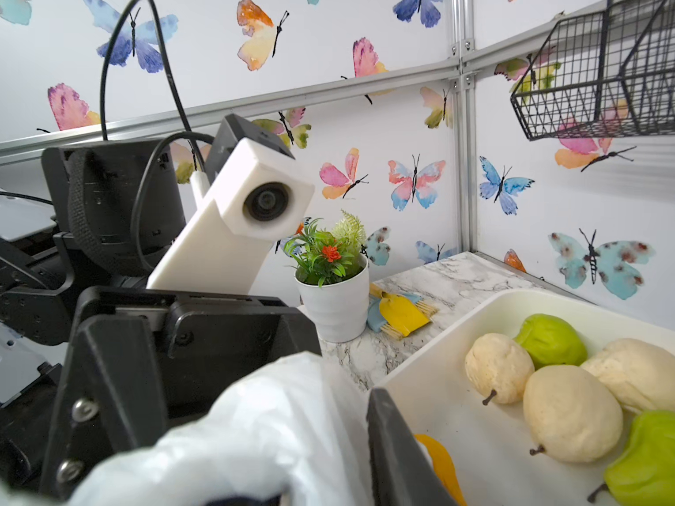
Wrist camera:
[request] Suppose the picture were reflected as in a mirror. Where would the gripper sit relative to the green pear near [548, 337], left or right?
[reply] right
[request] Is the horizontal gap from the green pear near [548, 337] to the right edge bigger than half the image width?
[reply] no
